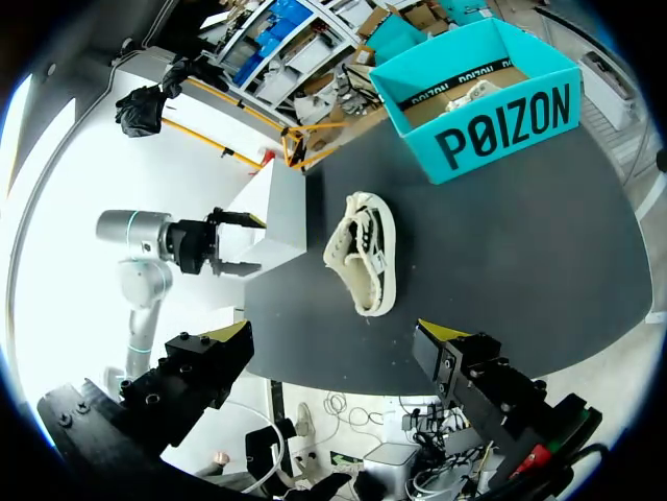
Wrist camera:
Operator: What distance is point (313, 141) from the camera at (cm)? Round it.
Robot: 212 centimeters
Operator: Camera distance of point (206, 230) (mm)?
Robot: 342 millimeters
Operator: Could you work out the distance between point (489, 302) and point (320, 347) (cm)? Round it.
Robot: 38 centimeters
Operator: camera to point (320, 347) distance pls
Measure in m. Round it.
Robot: 0.49 meters
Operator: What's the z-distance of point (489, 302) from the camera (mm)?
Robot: 280 millimeters
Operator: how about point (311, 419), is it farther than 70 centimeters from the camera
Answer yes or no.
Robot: Yes
